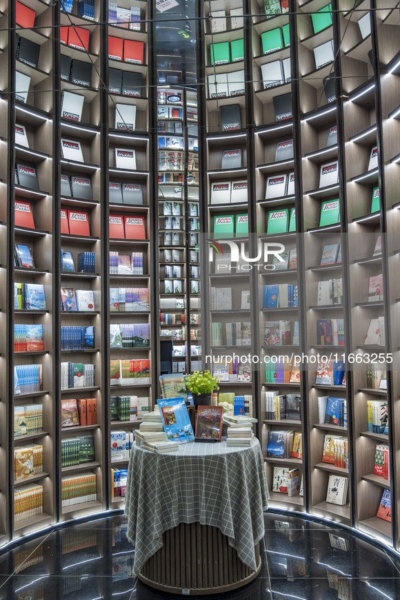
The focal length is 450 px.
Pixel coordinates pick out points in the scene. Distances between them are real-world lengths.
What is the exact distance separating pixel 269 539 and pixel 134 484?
1.40 meters

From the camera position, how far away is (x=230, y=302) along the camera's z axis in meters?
4.69

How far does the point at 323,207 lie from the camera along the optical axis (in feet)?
14.6

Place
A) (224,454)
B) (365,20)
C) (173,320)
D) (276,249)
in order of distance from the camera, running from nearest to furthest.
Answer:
(224,454) < (365,20) < (276,249) < (173,320)

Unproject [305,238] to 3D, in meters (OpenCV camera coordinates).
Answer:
(1.02, -0.59, 4.35)

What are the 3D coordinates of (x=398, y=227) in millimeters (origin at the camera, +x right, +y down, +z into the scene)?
(1533, -559, 3475)

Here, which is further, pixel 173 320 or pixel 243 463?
pixel 173 320

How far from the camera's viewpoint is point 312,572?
3098 millimetres

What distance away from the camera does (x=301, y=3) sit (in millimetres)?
4092

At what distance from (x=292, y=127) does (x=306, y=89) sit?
0.36 metres

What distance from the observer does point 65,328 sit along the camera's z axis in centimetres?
437

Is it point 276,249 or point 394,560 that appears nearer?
point 394,560

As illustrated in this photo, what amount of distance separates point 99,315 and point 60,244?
79 centimetres

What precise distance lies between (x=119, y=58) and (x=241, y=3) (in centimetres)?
130

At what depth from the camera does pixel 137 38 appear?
4083 millimetres

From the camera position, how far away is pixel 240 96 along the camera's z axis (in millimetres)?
4646

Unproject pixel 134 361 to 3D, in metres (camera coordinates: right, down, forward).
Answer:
(-0.69, 0.64, 4.68)

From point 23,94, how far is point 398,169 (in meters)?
3.41

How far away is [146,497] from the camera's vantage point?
2.88 metres

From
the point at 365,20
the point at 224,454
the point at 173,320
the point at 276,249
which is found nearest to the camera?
the point at 224,454

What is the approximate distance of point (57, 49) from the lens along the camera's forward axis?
4.18 metres

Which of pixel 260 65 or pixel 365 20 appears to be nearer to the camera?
pixel 365 20

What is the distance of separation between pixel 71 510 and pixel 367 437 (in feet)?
9.11
